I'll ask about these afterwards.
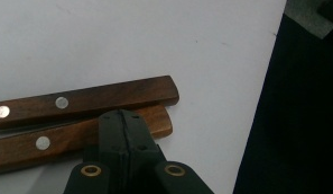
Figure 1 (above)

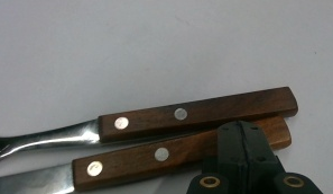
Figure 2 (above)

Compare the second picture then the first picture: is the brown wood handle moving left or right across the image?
left
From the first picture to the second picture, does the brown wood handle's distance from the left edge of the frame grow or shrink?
grow
